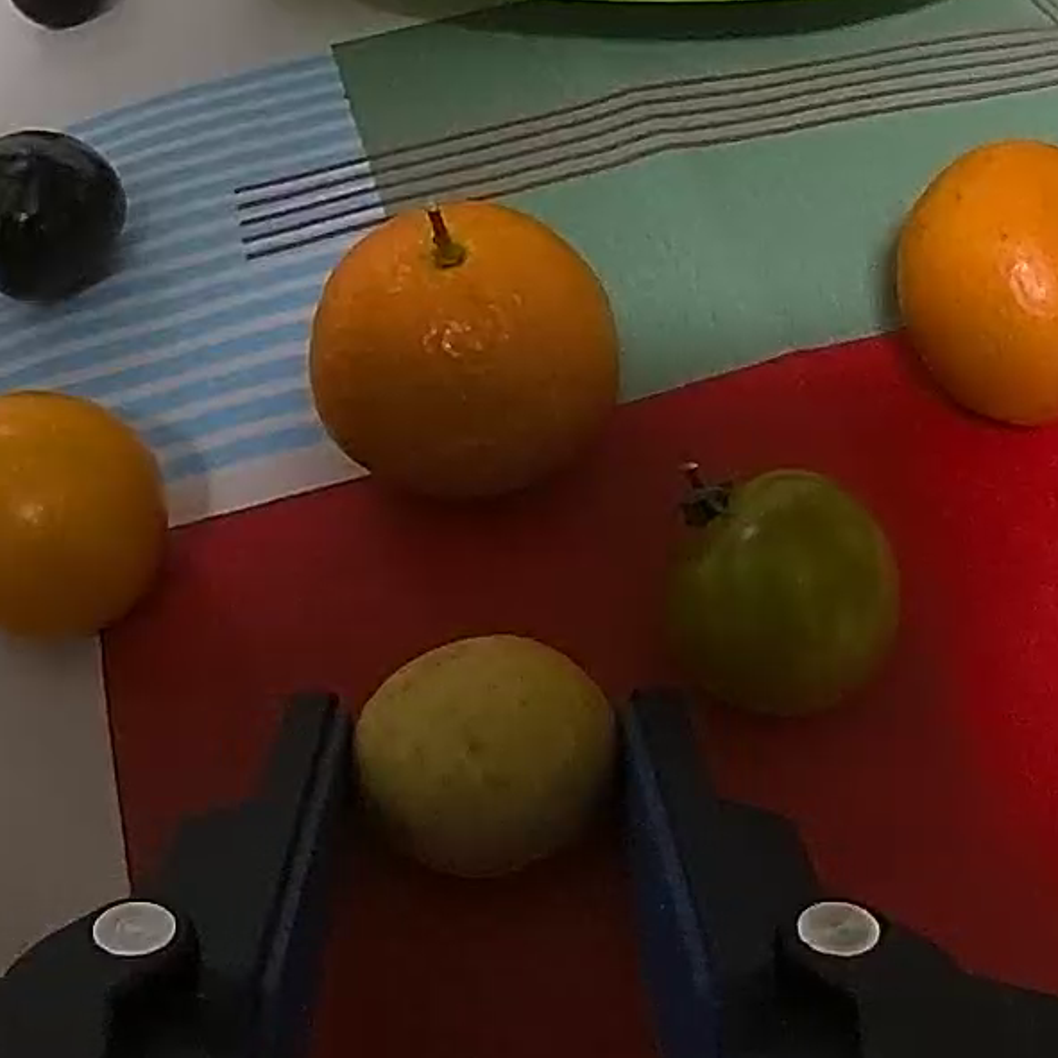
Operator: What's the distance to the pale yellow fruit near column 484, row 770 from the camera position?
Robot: Its depth is about 0.105 m.
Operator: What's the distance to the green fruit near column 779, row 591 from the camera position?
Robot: Its depth is about 0.116 m.
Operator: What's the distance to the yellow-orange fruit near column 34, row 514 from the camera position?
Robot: Its depth is about 0.125 m.
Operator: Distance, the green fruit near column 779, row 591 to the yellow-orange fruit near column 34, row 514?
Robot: Just about 0.087 m.
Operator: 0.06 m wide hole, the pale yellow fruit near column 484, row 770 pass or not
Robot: Yes
